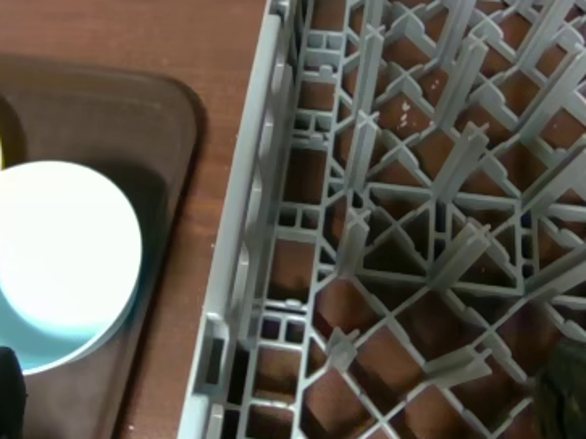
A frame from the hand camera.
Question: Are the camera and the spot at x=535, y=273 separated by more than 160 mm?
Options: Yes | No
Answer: Yes

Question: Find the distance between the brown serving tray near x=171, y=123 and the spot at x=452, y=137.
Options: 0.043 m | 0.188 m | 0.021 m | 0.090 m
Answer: 0.188 m

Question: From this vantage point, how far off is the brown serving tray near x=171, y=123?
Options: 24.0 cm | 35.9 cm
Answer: 35.9 cm

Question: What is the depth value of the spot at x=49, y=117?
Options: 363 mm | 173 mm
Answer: 363 mm

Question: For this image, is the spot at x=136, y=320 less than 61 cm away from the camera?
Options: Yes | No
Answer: Yes

